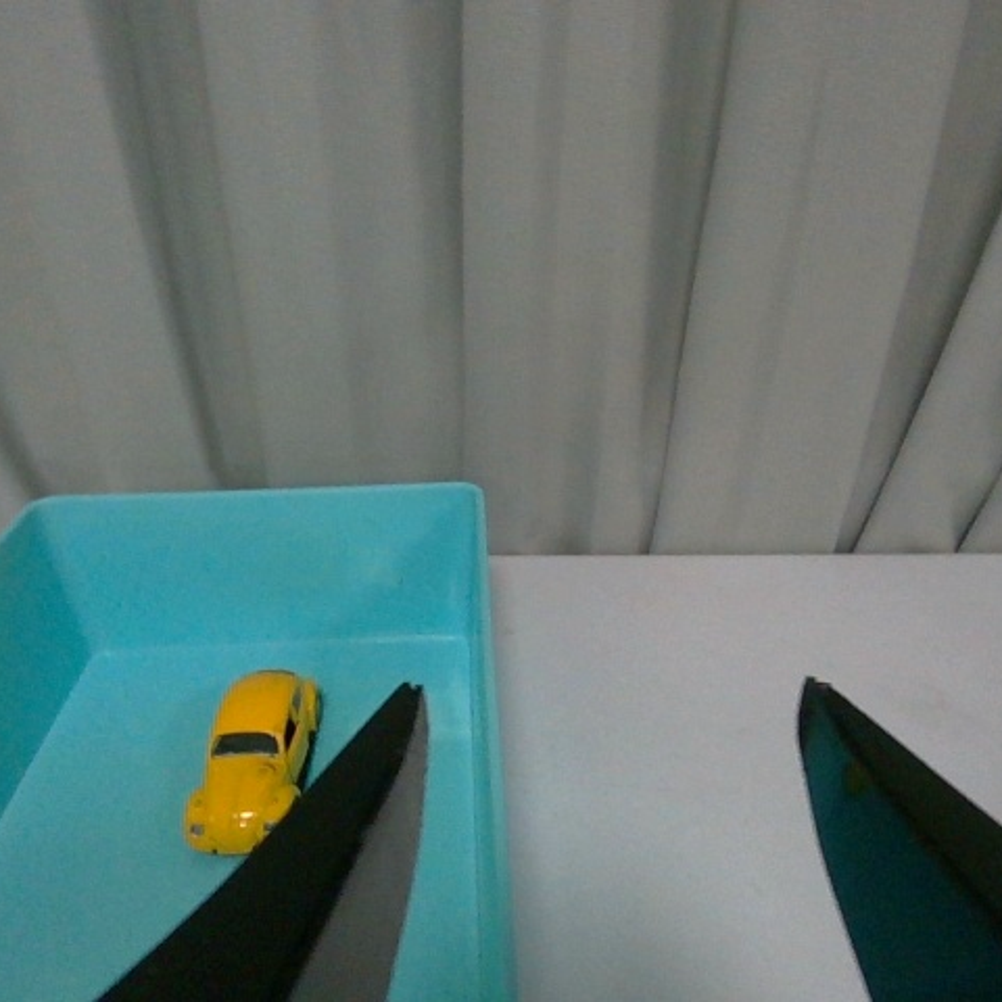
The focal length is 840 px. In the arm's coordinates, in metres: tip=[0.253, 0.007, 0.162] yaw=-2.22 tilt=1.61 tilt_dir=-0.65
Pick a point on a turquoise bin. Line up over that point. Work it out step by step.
Turquoise bin: at (445, 516)
Going straight down, the gripper lands: below the image
Offset right in the image ≈ -0.049 m
Offset up in the image ≈ 0.327 m
Image right, in the arm's axes = (cos(yaw), sin(yaw)) = (cos(-2.22), sin(-2.22)) = (-0.605, -0.797)
Image up, in the arm's axes = (-sin(yaw), cos(yaw)) = (0.797, -0.605)
Move = offset right * image right + offset up * image up = -0.049 * (-0.605, -0.797) + 0.327 * (0.797, -0.605) = (0.290, -0.159) m
Goal = tip + move = (0.253, 0.007) + (0.290, -0.159) = (0.543, -0.152) m
Length of the move = sqrt(0.290^2 + (-0.159)^2) = 0.331 m
Lined up before the move (within 0.02 m)? 0.331 >= 0.02, so no
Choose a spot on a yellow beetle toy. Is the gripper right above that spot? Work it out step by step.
Yellow beetle toy: at (249, 762)
Going straight down, the gripper lands: below the image
Offset right in the image ≈ -0.127 m
Offset up in the image ≈ 0.196 m
Image right, in the arm's axes = (cos(yaw), sin(yaw)) = (cos(-2.22), sin(-2.22)) = (-0.605, -0.797)
Image up, in the arm's axes = (-sin(yaw), cos(yaw)) = (0.797, -0.605)
Move = offset right * image right + offset up * image up = -0.127 * (-0.605, -0.797) + 0.196 * (0.797, -0.605) = (0.233, -0.017) m
Goal = tip + move = (0.253, 0.007) + (0.233, -0.017) = (0.486, -0.010) m
Length of the move = sqrt(0.233^2 + (-0.017)^2) = 0.234 m
Lined up (within 0.02 m)? 0.234 >= 0.02, so no
